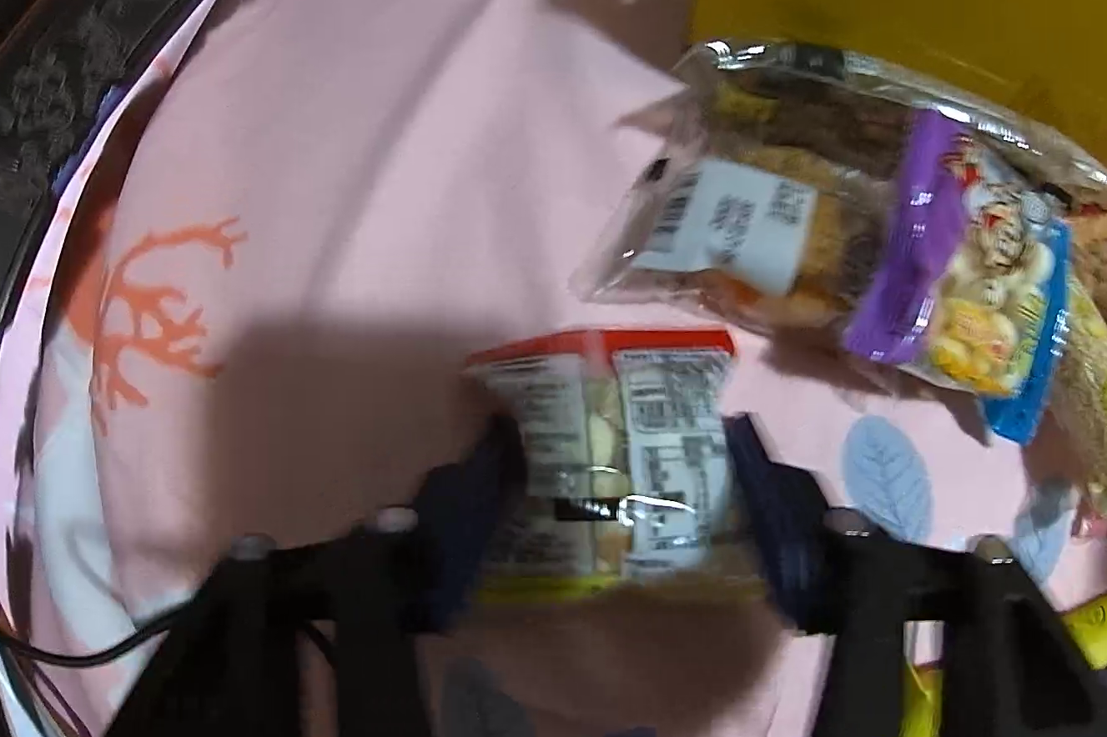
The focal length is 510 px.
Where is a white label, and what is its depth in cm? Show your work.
Location: (741, 219)
Edges: (662, 209), (804, 244)
Apparent size = √((804 - 662)² + (244 - 209)²) = 146 px
Real size ≈ 3.7 cm
Distance = focal length × real size / apparent size = 510 × 3.7 / 146 = 12.9 cm
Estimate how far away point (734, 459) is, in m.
0.10
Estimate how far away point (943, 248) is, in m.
0.10
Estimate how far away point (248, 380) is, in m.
0.13
